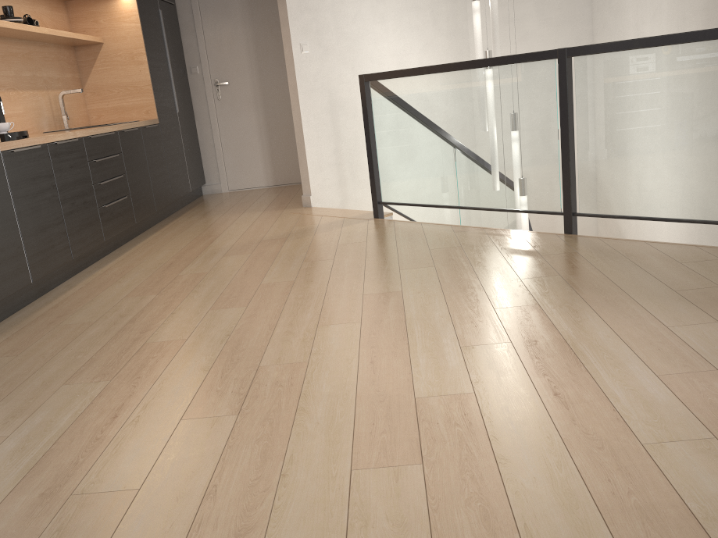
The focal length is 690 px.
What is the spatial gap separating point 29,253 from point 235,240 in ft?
4.62

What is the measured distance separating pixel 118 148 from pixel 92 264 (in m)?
0.98

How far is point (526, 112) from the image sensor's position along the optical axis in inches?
153

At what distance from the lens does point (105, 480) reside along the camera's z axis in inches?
71.8

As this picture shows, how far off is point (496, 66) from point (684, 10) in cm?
183

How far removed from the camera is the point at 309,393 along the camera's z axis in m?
2.20

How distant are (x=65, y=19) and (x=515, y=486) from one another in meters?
5.62

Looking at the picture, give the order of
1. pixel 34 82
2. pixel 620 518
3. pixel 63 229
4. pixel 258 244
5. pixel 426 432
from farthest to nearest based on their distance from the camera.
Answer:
1. pixel 34 82
2. pixel 258 244
3. pixel 63 229
4. pixel 426 432
5. pixel 620 518

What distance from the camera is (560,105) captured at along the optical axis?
3708 millimetres

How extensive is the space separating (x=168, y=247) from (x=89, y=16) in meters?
2.38

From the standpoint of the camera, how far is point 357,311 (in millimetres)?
2964

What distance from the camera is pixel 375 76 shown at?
464 centimetres

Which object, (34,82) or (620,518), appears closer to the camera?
(620,518)

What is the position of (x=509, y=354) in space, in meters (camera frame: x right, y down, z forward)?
(0.51, 0.29, 2.32)

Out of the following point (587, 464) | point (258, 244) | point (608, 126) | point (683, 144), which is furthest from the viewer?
point (258, 244)

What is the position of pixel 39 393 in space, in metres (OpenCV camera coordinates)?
(-1.13, 0.44, 2.47)

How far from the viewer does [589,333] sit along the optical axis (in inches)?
95.4

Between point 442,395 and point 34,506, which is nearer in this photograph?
point 34,506

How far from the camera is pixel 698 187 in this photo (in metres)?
3.32

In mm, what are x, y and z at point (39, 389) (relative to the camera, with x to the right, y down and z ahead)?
(-1150, 433, 2506)

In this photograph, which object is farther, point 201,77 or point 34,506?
point 201,77

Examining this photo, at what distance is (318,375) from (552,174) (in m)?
2.15

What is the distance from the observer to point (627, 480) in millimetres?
1558
